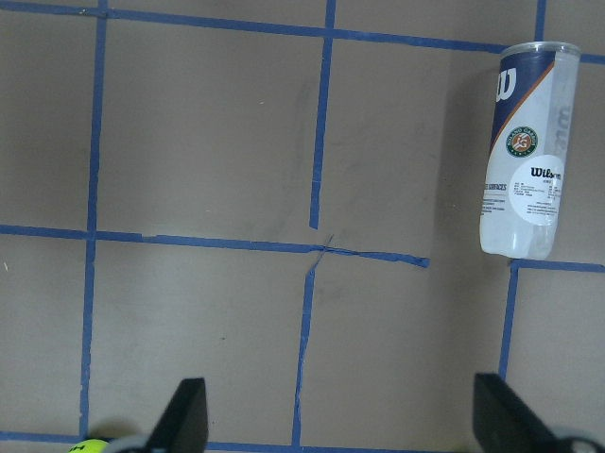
**Question:** If you stretched a string from the can located at (x=526, y=156) straight to the surface at (x=337, y=42), how long would it be? [cm] A rough figure will do.
**Answer:** Roughly 23 cm in a straight line.

**Question:** i need the depth for the surface at (x=337, y=42)
[cm] A rough figure will do.
**Answer:** The camera is 48 cm from the surface at (x=337, y=42).

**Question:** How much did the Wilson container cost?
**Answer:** I can't tell its price from the photo.

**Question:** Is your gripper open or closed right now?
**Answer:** It's open.

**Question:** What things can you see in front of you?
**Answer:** A Wilson tube, blue tape lines, a partly visible yellow-green object, and gripper fingers.

**Question:** Checking: how far is the surface at (x=164, y=332) from my camera right now? [cm] A rough figure will do.
**Answer:** Looks like 49 cm.

**Question:** What distance separates the can located at (x=526, y=156) from the camera? [cm] A rough figure will do.
**Answer:** I'd say 43 cm.

